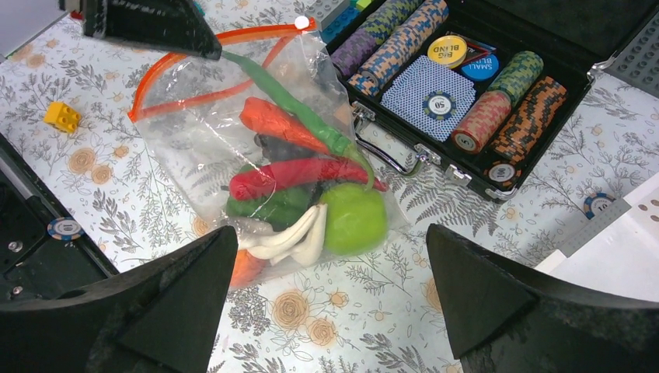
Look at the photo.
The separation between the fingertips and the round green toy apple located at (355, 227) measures 18.0 centimeters.
